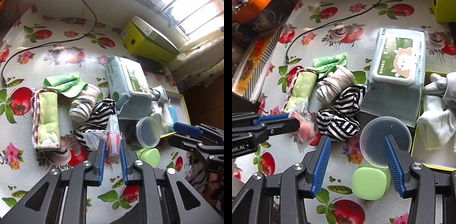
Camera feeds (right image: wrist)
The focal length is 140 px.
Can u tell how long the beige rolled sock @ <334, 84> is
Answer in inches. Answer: Somewhere around 3.2 inches.
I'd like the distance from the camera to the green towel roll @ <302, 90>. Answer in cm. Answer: I'd estimate 29.6 centimetres.
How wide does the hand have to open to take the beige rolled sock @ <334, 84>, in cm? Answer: Maybe 4.8 centimetres.
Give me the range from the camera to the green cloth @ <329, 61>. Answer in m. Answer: Approximately 0.312 metres.
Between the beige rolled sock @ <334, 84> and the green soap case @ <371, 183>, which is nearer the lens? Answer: The green soap case is nearer the lens.
